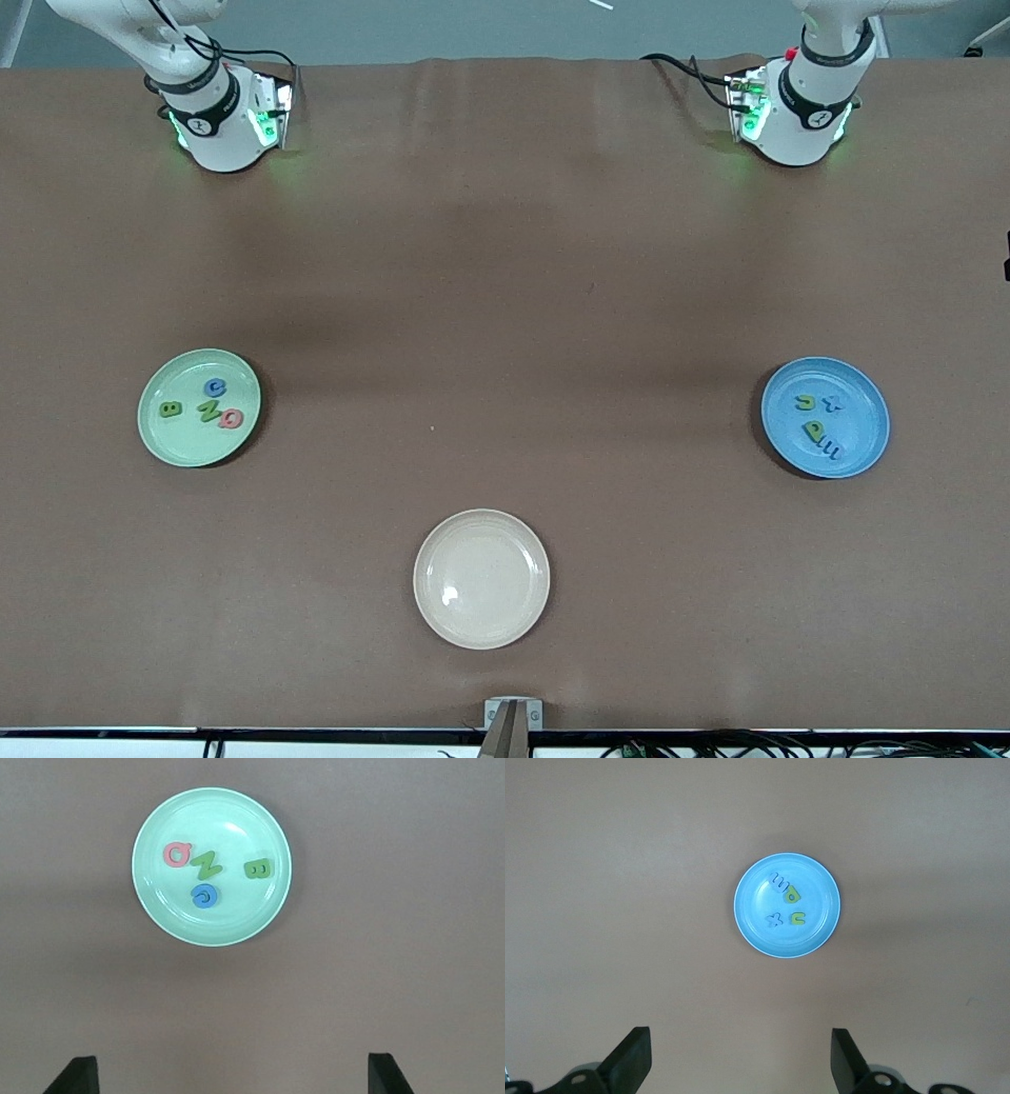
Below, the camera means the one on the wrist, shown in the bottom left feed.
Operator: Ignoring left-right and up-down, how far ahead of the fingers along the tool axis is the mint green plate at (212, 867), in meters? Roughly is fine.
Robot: 0.43
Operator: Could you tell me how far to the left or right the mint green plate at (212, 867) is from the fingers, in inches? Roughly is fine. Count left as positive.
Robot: +2
